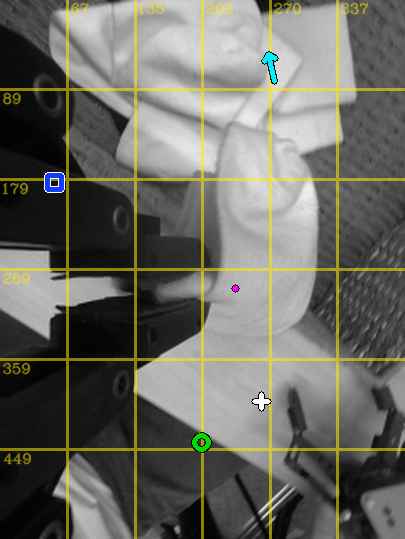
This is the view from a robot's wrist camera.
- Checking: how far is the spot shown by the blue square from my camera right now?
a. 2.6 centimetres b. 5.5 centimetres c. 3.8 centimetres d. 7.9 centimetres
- b
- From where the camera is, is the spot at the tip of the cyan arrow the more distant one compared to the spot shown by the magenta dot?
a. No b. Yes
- b
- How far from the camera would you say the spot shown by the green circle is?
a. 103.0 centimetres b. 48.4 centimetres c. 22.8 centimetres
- b
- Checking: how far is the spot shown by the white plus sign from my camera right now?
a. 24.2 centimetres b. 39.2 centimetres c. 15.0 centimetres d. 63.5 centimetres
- b
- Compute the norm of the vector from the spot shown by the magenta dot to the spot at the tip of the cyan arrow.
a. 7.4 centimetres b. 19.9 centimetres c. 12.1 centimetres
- b
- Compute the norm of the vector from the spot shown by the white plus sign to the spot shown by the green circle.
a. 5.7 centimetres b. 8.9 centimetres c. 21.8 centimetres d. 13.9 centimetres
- d
